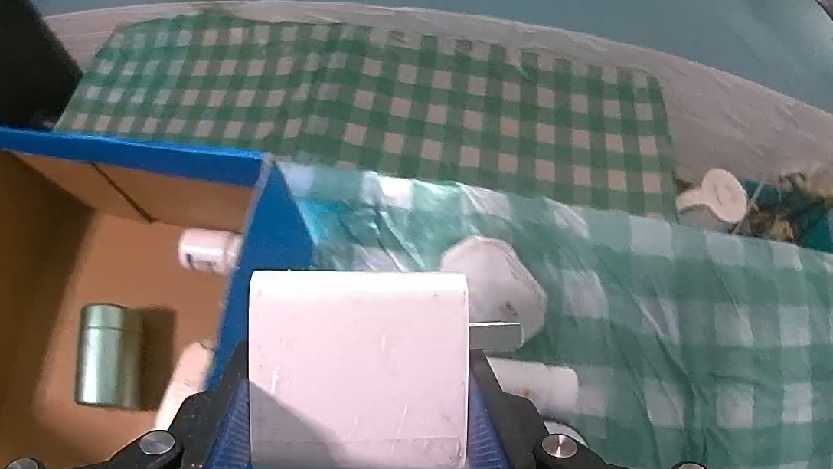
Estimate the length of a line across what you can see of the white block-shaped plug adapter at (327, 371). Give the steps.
True span ≈ 5.1 cm
Edge pixels: (249, 371), (468, 371)
Apparent span = 468 - 249 = 219 px
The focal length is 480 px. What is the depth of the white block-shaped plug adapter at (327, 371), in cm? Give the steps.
Depth = focal length * true span / apparent span = 480 * 5.1 / 219 = 11.2 cm
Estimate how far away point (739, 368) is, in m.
0.236
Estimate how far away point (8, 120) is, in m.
0.937
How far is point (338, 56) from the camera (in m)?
0.780
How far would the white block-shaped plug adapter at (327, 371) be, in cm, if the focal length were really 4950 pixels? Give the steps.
Depth = focal length * true span / apparent span = 4950 * 5.1 / 219 = 115.3 cm
